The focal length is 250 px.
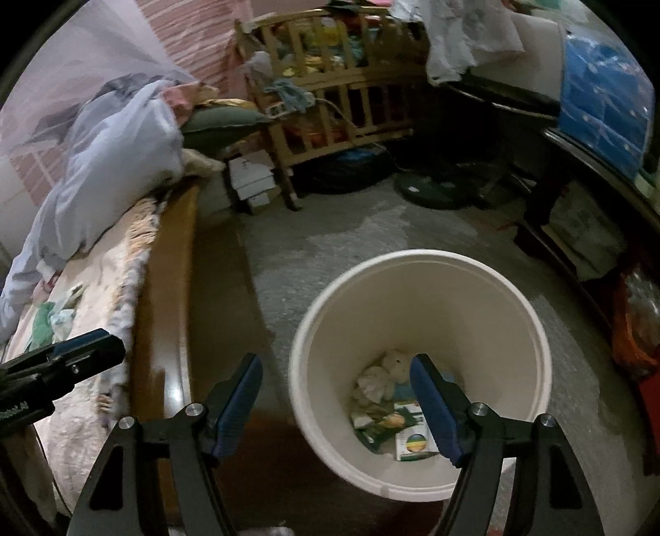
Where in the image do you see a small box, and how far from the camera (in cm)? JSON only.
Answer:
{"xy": [415, 443], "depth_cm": 33.7}

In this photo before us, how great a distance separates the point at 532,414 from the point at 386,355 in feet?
0.954

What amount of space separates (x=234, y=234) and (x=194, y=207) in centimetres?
42.3

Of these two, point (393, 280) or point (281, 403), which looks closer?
point (393, 280)

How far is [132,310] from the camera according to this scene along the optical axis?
0.603ft

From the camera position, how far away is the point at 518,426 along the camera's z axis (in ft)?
0.198

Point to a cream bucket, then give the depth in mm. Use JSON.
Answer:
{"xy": [417, 264], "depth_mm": 290}

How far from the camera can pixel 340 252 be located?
0.832 m

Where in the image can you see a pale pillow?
(111, 165)

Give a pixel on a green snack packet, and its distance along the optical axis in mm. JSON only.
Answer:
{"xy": [378, 425], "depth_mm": 358}

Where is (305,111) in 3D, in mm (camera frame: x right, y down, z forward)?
(-90, -613, 711)

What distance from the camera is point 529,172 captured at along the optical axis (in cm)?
73.7

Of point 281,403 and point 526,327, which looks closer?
point 526,327

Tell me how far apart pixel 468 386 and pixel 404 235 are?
58.3cm

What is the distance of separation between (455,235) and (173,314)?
0.843 meters

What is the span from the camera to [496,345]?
10.85 inches

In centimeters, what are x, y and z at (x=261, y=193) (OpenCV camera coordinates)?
(-29.6, -41.3, 100.2)

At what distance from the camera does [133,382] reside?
15.4 cm

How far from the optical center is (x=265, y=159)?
1023 millimetres

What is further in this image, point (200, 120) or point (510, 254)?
point (510, 254)

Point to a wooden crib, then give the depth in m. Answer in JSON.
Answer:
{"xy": [338, 83], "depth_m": 0.687}

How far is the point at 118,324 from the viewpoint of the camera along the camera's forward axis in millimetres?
170
